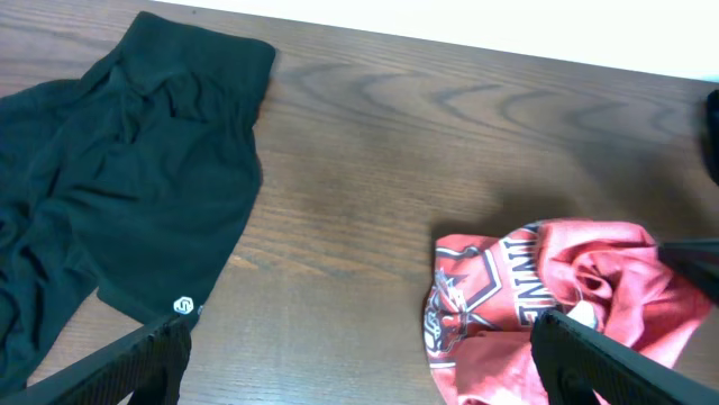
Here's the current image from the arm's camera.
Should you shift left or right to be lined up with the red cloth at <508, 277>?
Right.
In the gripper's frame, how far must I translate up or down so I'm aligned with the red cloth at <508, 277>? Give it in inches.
Down: 6 in.
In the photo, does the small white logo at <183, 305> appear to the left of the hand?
Yes.
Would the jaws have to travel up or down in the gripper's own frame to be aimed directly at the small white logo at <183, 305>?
Down.
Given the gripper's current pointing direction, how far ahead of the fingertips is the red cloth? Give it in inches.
8 in.
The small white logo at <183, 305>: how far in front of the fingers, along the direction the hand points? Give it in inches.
8 in.
